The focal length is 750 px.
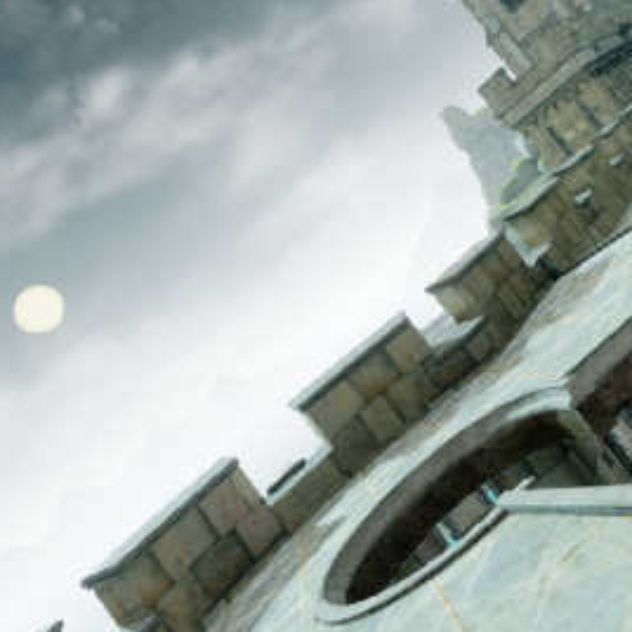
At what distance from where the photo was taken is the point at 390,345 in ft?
40.8

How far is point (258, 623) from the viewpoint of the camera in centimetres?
918

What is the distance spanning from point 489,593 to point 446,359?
7.03m

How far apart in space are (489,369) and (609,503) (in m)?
7.15

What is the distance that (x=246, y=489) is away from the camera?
11921 mm

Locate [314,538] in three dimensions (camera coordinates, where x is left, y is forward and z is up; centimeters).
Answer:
(-6, 1075, -288)

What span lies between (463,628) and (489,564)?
2.16ft

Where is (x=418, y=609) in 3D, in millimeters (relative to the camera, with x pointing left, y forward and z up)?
(-827, 6131, -2173)

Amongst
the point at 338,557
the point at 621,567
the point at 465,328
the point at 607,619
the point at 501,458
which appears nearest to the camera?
the point at 607,619

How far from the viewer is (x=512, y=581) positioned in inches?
210

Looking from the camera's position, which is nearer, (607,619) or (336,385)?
(607,619)

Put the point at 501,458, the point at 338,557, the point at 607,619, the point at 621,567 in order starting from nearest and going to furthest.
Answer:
1. the point at 607,619
2. the point at 621,567
3. the point at 338,557
4. the point at 501,458

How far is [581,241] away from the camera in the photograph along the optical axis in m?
16.3

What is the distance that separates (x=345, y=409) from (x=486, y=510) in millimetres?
2745

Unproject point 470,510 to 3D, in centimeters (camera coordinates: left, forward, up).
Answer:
(-254, 1248, -298)

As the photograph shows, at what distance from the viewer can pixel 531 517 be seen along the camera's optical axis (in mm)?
5987

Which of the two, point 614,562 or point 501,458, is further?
point 501,458

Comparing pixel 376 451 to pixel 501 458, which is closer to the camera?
pixel 501 458

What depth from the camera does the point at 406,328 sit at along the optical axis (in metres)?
12.4

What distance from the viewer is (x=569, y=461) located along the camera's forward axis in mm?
12201

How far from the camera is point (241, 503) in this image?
11.8 m

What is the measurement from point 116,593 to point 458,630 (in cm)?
637

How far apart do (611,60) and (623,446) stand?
72.1ft
